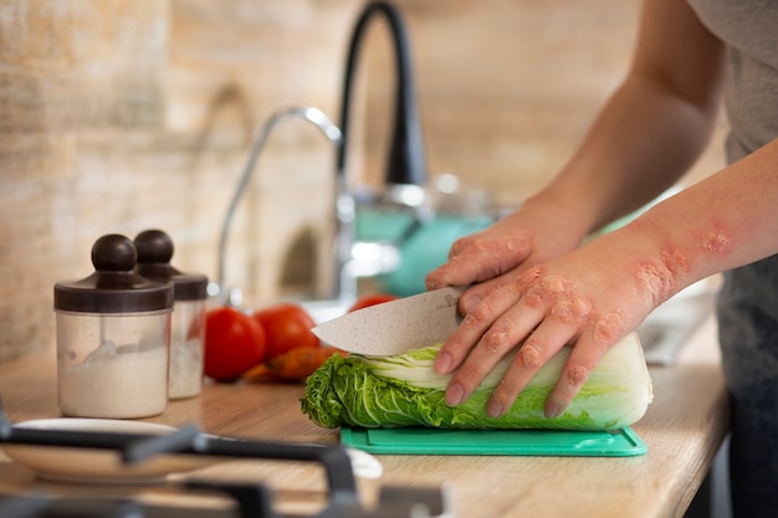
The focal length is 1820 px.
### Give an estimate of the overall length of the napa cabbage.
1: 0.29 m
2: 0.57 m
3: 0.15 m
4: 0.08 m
1: 0.29 m

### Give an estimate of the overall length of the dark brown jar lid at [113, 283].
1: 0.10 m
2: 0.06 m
1: 0.10 m

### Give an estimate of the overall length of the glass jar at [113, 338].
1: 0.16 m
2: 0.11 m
1: 0.16 m

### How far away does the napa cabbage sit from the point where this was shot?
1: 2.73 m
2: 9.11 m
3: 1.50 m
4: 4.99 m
3: 1.50 m

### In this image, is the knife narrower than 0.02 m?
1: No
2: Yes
1: No

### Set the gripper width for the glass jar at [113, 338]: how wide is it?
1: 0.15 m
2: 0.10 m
2: 0.10 m

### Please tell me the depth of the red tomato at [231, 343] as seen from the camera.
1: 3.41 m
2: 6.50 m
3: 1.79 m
3: 1.79 m

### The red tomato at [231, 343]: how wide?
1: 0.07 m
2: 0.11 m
1: 0.07 m

